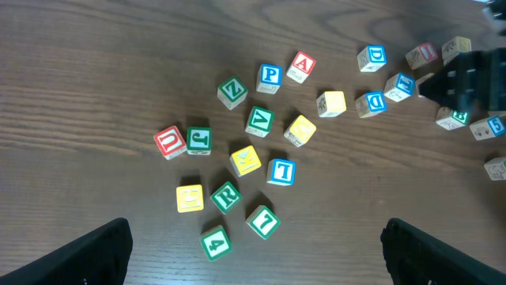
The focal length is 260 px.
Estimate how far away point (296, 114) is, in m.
0.390
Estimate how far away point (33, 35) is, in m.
0.344
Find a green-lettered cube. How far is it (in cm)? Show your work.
Position in the image: (215, 241)
Opposite edges: (209, 230), (222, 256)
Apparent size = sqrt((222 - 209)^2 + (256 - 230)^2) = 29 px
Physical size: about 3.3 cm
Depth = focal length * physical size / apparent size = 260 * 3.3 / 29 = 29.6 cm
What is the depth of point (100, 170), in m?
0.324
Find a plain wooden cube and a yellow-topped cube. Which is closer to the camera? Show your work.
Plain wooden cube: pixel (330, 103), depth: about 37.1 cm
Yellow-topped cube: pixel (188, 193), depth: about 30.9 cm
Comparison: 30.9 < 37.1
Closer: yellow-topped cube
